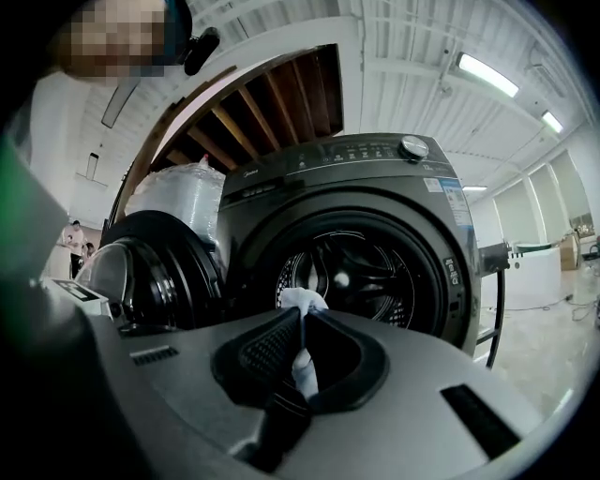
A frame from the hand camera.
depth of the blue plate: not in the image
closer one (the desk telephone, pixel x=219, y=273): not found
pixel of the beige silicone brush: can't see any beige silicone brush
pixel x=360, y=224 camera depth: 0.239 m
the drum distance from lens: 0.622 m
